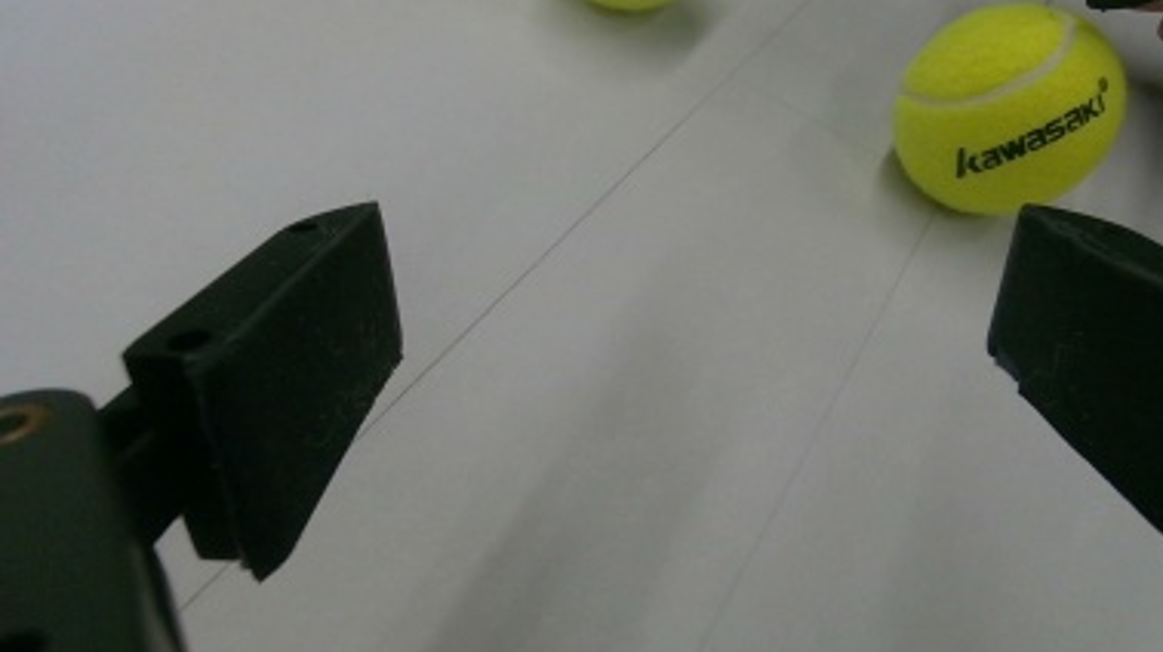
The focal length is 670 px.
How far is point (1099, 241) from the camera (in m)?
0.07
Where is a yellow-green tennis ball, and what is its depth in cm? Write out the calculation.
Pixel: (1013, 99)
Edges: (1010, 4), (1010, 210)
Size in the image = 210 − 4 = 206 px
Actual size ≈ 6.2 cm
Distance = focal length × actual size / size in the image = 670 × 6.2 / 206 = 20.2 cm
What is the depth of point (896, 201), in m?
0.24
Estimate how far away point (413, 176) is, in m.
0.20
